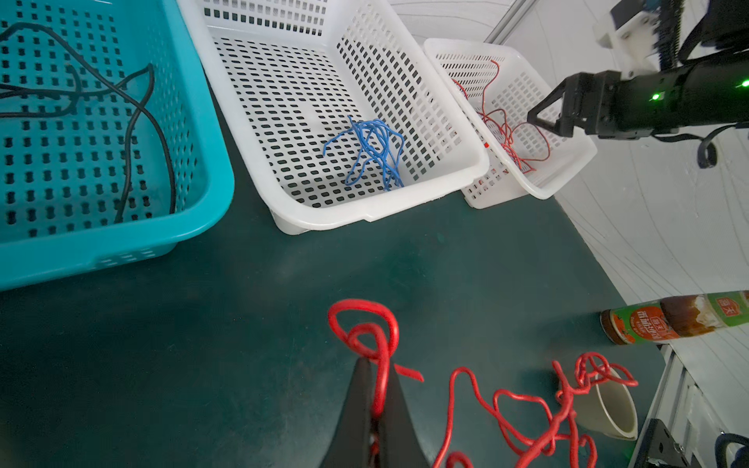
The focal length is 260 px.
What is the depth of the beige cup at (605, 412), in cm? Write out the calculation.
Physical span: about 6.1 cm
Endpoints: (604, 433), (609, 381)
Span in pixels = sqrt((609 - 604)^2 + (433 - 381)^2) = 52 px
Depth = focal length * physical span / span in pixels = 260 * 6.1 / 52 = 30.5 cm
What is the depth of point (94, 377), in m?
0.166
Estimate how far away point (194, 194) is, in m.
0.167
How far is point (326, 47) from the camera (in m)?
0.419
